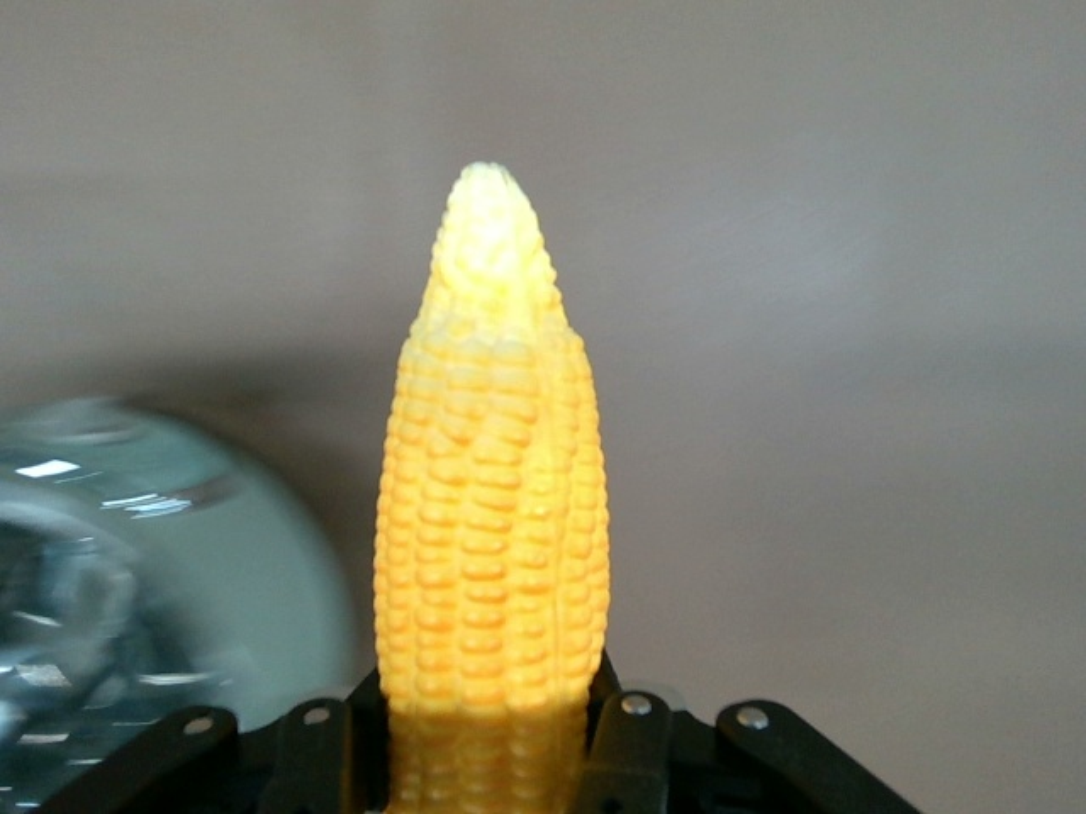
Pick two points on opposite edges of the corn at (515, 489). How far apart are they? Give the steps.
Actual span ≈ 4.2 cm
Endpoints: (380, 489), (604, 489)
Span in pixels = 604 - 380 = 224 px
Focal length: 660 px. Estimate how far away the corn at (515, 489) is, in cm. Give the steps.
Distance from the camera = focal length × actual span / span in pixels = 660 × 4.2 / 224 = 12.4 cm
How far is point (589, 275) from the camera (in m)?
0.362
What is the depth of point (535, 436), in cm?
11.7
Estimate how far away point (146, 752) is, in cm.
10.3
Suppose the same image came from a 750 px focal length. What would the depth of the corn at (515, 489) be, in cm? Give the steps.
Distance from the camera = focal length × actual span / span in pixels = 750 × 4.2 / 224 = 14.1 cm
